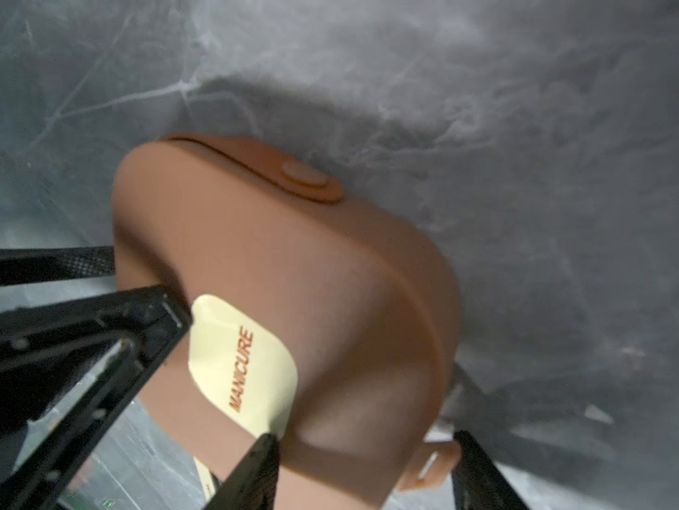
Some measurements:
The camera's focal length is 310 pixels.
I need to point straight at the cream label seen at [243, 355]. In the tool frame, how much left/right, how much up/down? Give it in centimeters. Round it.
left 3cm; up 3cm
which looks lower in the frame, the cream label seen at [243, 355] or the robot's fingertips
the robot's fingertips
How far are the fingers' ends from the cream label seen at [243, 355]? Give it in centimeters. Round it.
4cm
